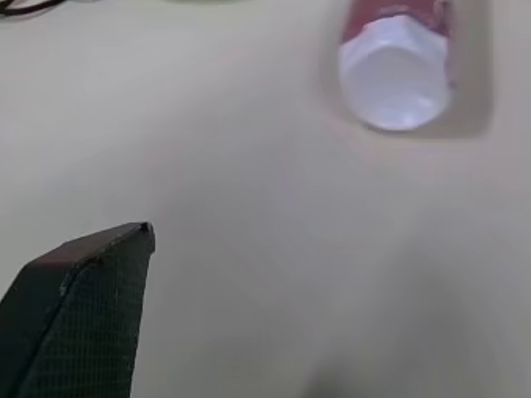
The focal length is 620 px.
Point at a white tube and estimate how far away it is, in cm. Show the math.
Pixel: (401, 66)
Opposite edges: (350, 3), (455, 10)
Size in pixels = √((455 - 350)² + (10 - 3)²) = 105 px
Physical size ≈ 3.3 cm
Distance = focal length · physical size / size in pixels = 620 · 3.3 / 105 = 19.5 cm
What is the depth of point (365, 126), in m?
0.20
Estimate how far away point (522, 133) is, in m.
0.19
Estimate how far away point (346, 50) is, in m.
0.18
